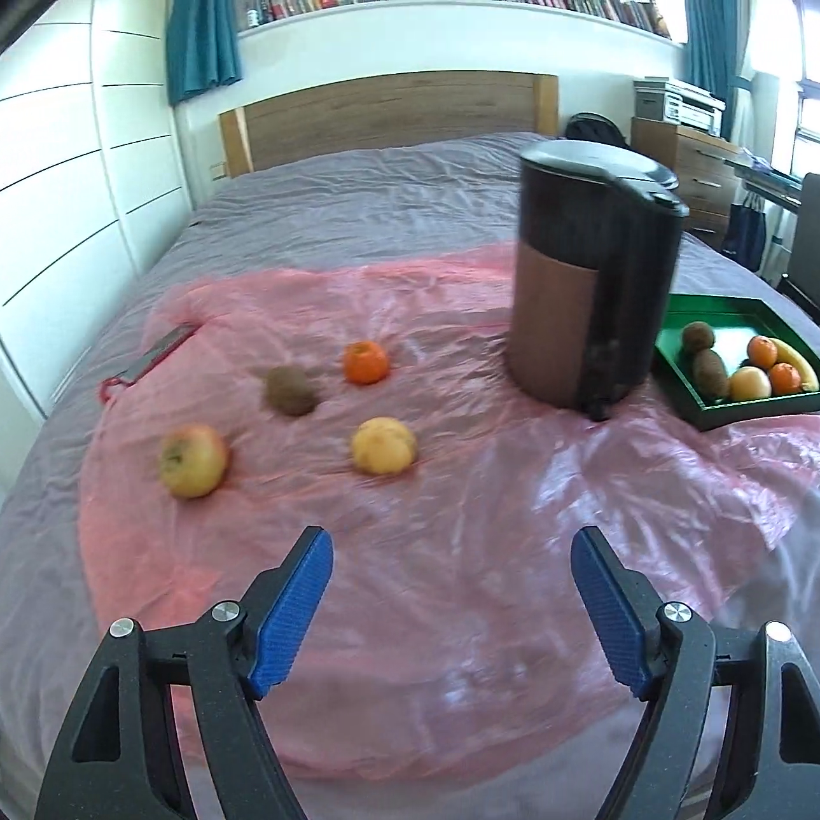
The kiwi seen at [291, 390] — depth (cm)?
36.6 cm
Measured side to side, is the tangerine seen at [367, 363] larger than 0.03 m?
yes
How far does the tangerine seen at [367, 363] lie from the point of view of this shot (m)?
0.385 m
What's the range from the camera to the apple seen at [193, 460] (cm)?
29.8 cm
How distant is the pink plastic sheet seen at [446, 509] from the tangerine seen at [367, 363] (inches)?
7.1 in
